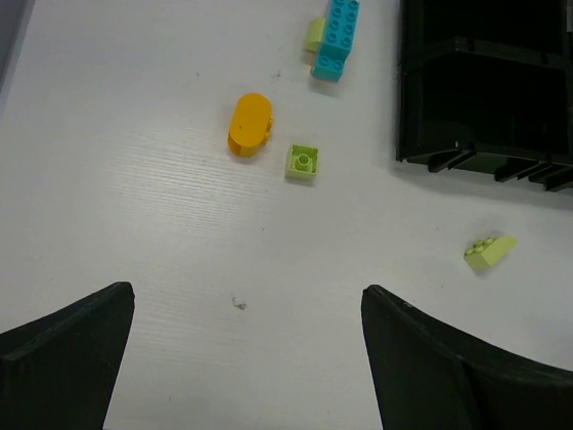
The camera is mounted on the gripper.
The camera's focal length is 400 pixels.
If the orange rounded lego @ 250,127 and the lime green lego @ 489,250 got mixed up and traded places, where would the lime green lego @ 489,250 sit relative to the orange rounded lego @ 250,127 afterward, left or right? left
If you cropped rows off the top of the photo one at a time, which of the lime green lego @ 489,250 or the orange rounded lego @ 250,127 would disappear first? the orange rounded lego
